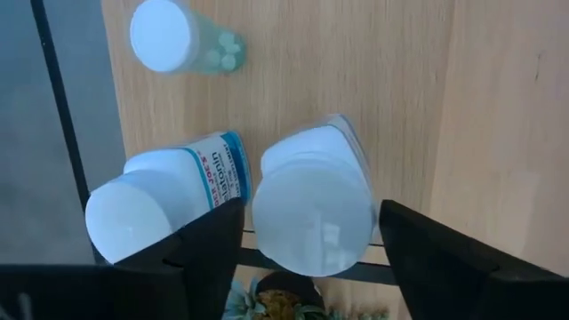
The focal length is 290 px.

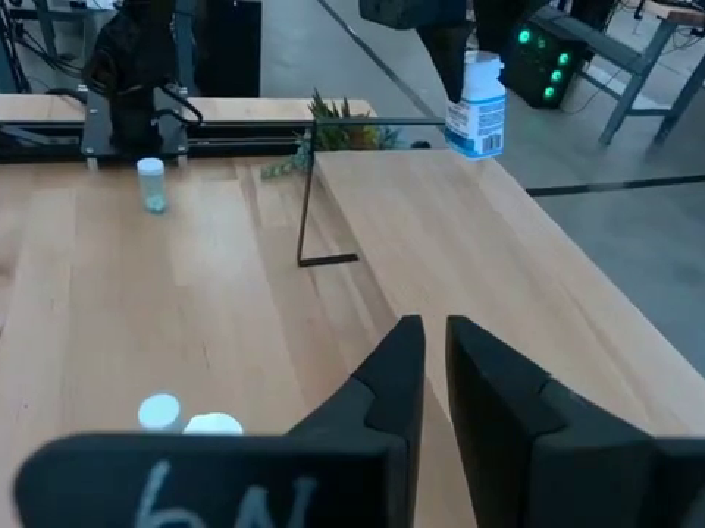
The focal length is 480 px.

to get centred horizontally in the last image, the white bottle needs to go left.
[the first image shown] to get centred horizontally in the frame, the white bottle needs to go right.
